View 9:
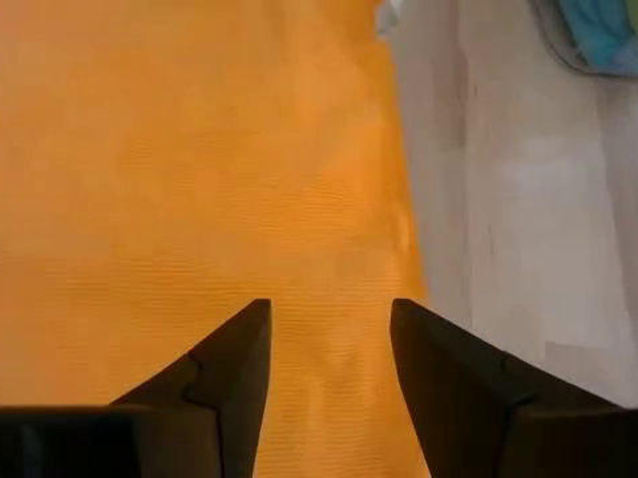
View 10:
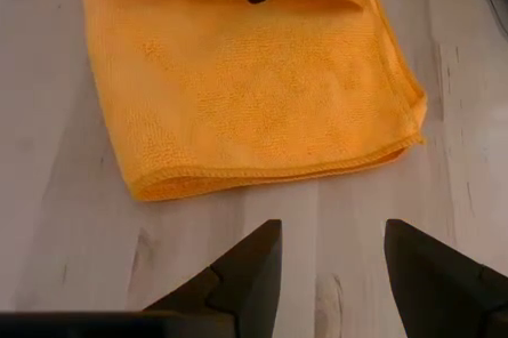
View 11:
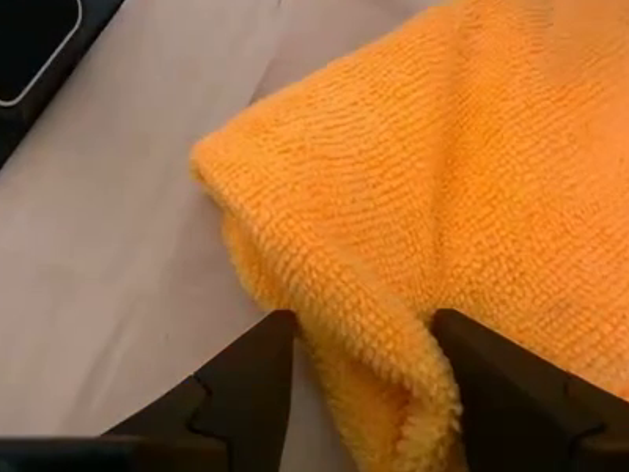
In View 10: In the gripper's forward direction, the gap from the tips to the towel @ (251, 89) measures 0.130 meters.
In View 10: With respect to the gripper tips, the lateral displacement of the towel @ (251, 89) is 0.042 meters left.
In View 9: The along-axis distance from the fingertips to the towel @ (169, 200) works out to 0.087 meters.
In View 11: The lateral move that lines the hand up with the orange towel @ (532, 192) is 0.041 meters right.
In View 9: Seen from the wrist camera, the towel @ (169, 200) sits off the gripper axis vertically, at 0.007 meters up.
